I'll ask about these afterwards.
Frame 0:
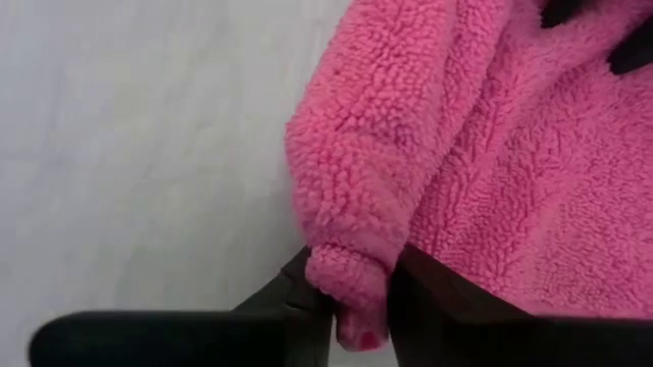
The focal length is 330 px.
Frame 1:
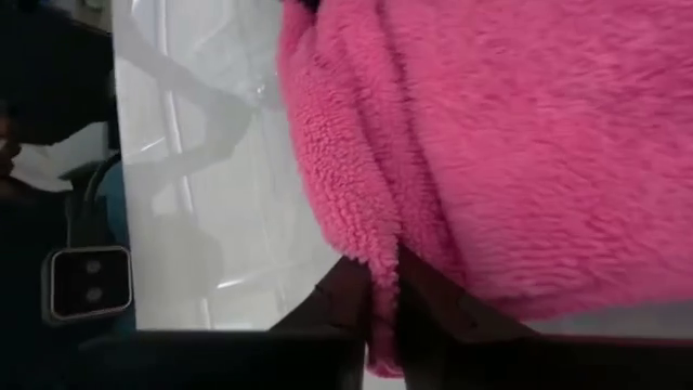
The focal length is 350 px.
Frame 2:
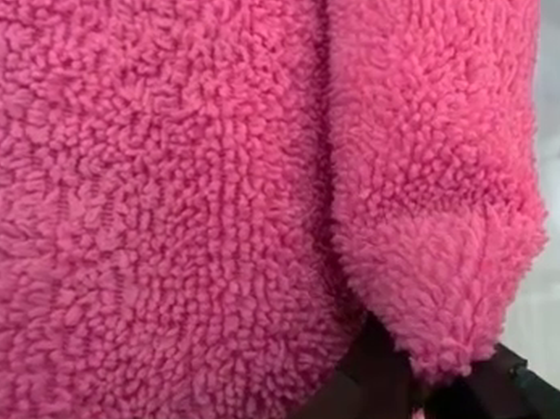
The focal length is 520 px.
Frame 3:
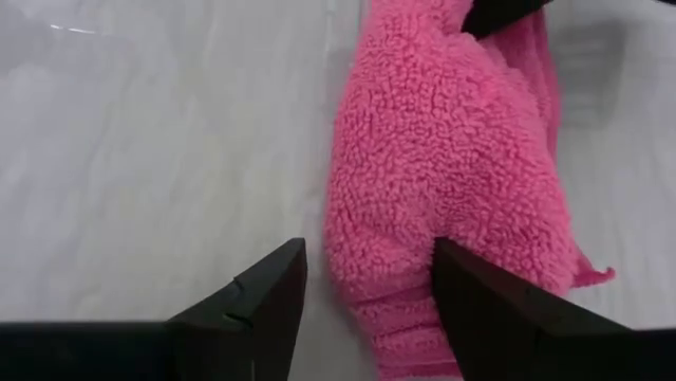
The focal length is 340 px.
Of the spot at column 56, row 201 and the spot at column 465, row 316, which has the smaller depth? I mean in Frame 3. the spot at column 465, row 316
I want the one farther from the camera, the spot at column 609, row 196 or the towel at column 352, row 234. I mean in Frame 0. the spot at column 609, row 196
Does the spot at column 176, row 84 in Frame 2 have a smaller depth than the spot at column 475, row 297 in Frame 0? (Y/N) N
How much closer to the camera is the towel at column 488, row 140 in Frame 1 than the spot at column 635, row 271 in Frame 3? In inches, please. 1.2 inches
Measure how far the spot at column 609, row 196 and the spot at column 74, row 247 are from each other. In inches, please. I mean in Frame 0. about 7.9 inches
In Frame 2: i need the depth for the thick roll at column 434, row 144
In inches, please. about 3.7 inches
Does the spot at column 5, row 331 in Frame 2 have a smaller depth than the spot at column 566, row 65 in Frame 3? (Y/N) Y
